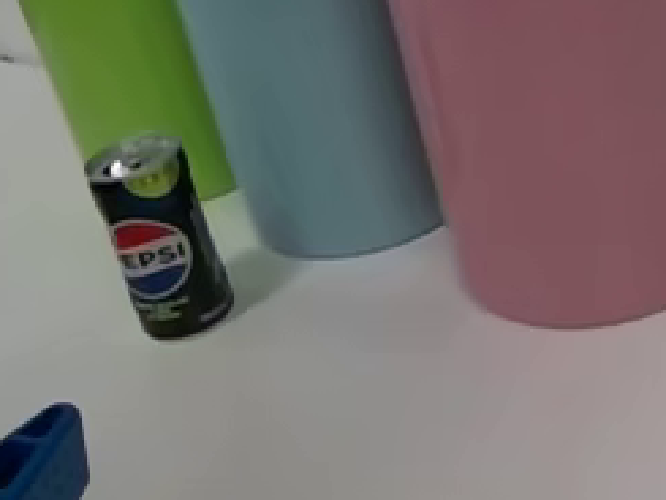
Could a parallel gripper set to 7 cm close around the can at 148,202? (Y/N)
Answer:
Y
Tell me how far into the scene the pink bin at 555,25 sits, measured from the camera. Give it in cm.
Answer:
About 45.2 cm
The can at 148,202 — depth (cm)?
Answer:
About 54.6 cm
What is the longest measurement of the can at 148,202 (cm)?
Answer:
About 11.1 cm
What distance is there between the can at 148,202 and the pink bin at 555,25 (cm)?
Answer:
About 23.6 cm
